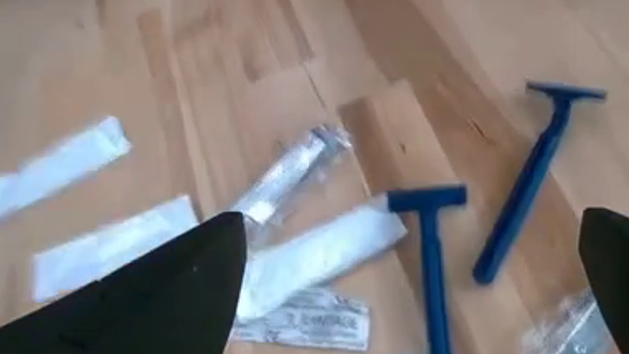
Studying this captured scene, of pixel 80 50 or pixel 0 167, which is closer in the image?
pixel 0 167

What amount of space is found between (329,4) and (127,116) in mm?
145

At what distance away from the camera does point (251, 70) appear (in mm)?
336

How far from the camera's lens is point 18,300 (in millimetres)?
299

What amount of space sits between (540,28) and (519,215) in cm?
12.4

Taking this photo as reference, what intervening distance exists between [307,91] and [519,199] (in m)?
0.136

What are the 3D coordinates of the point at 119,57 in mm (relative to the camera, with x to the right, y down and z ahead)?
(-128, -80, 366)

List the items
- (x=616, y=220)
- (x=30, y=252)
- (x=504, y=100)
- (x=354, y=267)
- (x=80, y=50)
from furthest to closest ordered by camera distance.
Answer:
(x=80, y=50) > (x=30, y=252) > (x=504, y=100) > (x=354, y=267) > (x=616, y=220)

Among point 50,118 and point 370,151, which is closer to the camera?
point 370,151

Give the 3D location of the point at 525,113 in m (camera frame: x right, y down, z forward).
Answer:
(0.114, -0.034, 0.278)

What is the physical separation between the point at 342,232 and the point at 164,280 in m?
0.197

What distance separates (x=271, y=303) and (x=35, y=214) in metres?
0.154

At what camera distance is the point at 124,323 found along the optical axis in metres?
0.067

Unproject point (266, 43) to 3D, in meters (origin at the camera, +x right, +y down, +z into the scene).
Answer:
(-0.030, -0.085, 0.342)

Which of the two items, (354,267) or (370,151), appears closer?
(354,267)

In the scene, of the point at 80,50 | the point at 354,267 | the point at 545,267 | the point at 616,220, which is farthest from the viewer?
the point at 80,50

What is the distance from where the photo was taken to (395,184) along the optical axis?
27.8cm

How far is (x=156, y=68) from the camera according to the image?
0.354m

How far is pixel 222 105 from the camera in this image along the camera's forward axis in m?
0.327

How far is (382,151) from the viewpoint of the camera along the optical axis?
0.288m

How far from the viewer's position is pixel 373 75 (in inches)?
12.31

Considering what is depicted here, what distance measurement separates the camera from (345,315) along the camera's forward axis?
0.253 m

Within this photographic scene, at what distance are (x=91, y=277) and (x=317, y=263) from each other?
4.72 inches
